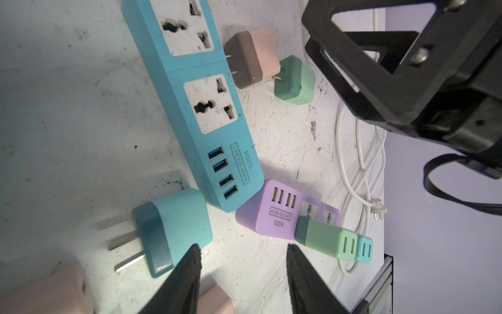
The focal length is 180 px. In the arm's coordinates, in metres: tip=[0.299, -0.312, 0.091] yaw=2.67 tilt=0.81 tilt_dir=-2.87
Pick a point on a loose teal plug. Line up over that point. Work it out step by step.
Loose teal plug: at (174, 228)
Spot straight below the gripper: (205, 230)
Gap right in the image ≈ -0.023 m
Gap up in the image ≈ 0.006 m
Image right, in the arm's axes = (cos(yaw), sin(yaw)) = (cos(2.67), sin(2.67)) = (-0.891, 0.454)
Image up, in the arm's axes = (-sin(yaw), cos(yaw)) = (-0.454, -0.891)
Move = gap right * image right + gap up * image up = -0.023 * (-0.891, 0.454) + 0.006 * (-0.454, -0.891) = (0.018, -0.016) m
New position = tip + move = (0.299, -0.312) + (0.018, -0.016) = (0.317, -0.328) m
Distance to move = sqrt(0.018^2 + (-0.016)^2) = 0.024 m
Lined up already (within 0.02 m)? 0.024 >= 0.02, so no
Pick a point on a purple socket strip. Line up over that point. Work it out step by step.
Purple socket strip: at (261, 217)
Spot straight below the gripper: (205, 230)
Gap right in the image ≈ 0.051 m
Gap up in the image ≈ 0.000 m
Image right, in the arm's axes = (cos(yaw), sin(yaw)) = (cos(2.67), sin(2.67)) = (-0.891, 0.454)
Image up, in the arm's axes = (-sin(yaw), cos(yaw)) = (-0.454, -0.891)
Move = gap right * image right + gap up * image up = 0.051 * (-0.891, 0.454) + 0.000 * (-0.454, -0.891) = (-0.045, 0.023) m
New position = tip + move = (0.299, -0.312) + (-0.045, 0.023) = (0.254, -0.289) m
Distance to move = sqrt((-0.045)^2 + 0.023^2) = 0.051 m
Lined up already (within 0.02 m)? 0.051 >= 0.02, so no
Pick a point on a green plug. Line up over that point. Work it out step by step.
Green plug: at (325, 239)
Spot straight below the gripper: (205, 230)
Gap right in the image ≈ 0.101 m
Gap up in the image ≈ -0.019 m
Image right, in the arm's axes = (cos(yaw), sin(yaw)) = (cos(2.67), sin(2.67)) = (-0.891, 0.454)
Image up, in the arm's axes = (-sin(yaw), cos(yaw)) = (-0.454, -0.891)
Move = gap right * image right + gap up * image up = 0.101 * (-0.891, 0.454) + (-0.019) * (-0.454, -0.891) = (-0.081, 0.063) m
New position = tip + move = (0.299, -0.312) + (-0.081, 0.063) = (0.218, -0.249) m
Distance to move = sqrt((-0.081)^2 + 0.063^2) = 0.103 m
Lined up already (within 0.02 m)? 0.103 >= 0.02, so no
